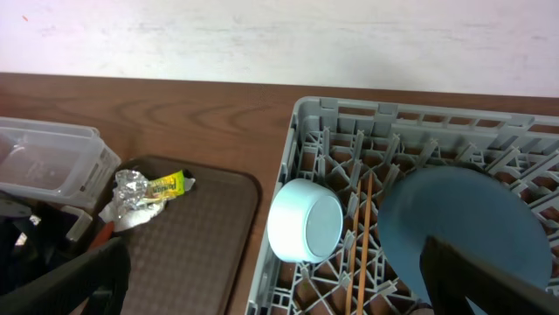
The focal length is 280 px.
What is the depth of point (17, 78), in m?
0.783
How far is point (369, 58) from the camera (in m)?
0.538
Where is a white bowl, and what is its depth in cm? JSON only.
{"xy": [306, 217], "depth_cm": 35.3}
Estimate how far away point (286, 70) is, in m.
0.603
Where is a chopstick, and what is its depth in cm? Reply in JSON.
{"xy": [358, 208], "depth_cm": 45.4}
